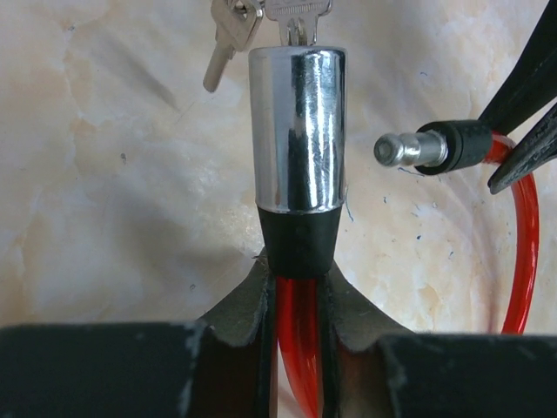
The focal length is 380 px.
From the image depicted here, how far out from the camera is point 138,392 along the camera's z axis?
0.03 meters

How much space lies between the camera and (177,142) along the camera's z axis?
149mm

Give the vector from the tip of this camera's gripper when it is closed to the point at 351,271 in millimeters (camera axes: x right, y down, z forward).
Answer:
(29, 13, 42)

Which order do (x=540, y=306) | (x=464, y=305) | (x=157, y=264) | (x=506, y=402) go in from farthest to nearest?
(x=540, y=306)
(x=464, y=305)
(x=157, y=264)
(x=506, y=402)

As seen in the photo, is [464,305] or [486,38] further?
[486,38]

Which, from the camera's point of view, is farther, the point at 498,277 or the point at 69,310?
the point at 498,277

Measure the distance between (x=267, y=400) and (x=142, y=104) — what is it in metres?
0.11

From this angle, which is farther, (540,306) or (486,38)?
(540,306)

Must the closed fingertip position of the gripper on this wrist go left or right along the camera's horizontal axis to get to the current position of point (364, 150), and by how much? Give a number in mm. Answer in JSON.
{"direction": "right", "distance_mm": 38}

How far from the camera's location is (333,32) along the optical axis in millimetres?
195

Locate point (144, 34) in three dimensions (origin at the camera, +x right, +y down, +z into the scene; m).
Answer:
(-0.050, -0.066, 0.144)

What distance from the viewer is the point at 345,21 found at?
0.20 meters

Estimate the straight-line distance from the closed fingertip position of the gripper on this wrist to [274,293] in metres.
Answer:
0.05

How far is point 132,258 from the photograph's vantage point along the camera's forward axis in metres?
0.14

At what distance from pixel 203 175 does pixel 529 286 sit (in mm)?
227

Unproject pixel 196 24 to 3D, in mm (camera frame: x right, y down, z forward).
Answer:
(-34, -75, 155)

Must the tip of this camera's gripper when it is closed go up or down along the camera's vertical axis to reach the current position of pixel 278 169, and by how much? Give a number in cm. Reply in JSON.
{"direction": "up", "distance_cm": 2.9}

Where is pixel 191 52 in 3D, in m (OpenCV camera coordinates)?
(-0.035, -0.063, 0.154)

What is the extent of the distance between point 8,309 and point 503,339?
0.14 metres

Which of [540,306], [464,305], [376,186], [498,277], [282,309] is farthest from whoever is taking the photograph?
[540,306]

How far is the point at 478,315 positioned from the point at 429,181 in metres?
0.10

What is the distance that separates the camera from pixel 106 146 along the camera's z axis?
135mm

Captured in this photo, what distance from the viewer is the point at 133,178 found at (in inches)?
5.49

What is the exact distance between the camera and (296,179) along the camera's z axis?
0.09 metres

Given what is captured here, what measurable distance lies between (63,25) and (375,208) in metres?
0.16

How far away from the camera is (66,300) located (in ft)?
0.41
